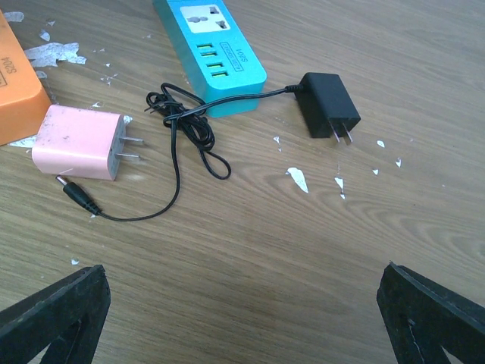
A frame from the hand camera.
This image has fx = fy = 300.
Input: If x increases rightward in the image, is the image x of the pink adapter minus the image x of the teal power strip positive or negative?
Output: negative
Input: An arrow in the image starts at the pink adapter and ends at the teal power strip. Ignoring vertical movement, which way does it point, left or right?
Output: right
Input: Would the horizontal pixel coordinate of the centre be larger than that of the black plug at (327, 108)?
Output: no
